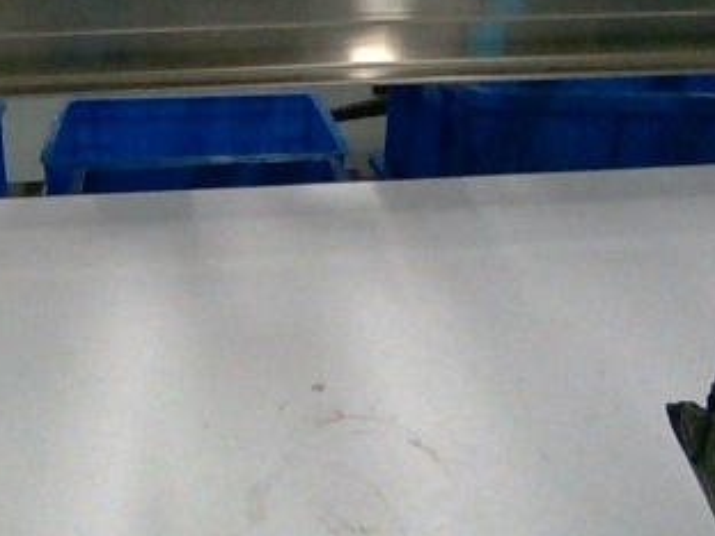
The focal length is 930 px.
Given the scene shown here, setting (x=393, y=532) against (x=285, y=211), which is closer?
(x=393, y=532)

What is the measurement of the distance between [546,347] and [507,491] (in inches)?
3.72

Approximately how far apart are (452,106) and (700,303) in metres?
0.424

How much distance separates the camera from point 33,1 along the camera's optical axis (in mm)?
422

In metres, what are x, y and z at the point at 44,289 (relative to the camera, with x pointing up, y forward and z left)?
(-0.011, 0.451, 0.156)

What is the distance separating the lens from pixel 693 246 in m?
0.524

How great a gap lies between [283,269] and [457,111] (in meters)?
0.421

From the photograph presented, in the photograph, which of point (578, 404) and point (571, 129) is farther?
point (571, 129)

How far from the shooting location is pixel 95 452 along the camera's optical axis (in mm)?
366

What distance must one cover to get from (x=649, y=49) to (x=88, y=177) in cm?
79.4

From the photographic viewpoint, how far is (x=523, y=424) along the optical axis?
399mm

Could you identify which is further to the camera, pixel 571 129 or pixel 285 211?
pixel 571 129

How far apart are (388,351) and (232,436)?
0.288 ft

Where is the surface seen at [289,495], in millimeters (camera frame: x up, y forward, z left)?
(-86, 357, 26)

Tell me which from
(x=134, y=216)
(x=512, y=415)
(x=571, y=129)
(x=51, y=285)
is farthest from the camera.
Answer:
(x=571, y=129)

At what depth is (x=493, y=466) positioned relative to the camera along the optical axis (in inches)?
14.85

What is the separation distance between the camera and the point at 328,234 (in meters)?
0.509

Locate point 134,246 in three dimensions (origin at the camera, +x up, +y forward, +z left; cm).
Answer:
(1.2, 48.8, 12.0)

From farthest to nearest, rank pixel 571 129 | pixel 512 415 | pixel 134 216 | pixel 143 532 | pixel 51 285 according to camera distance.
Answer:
pixel 571 129
pixel 134 216
pixel 51 285
pixel 512 415
pixel 143 532

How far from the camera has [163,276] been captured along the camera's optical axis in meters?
0.467

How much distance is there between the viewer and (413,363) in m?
0.426

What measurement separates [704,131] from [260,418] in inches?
24.78

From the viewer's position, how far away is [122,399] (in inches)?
15.39
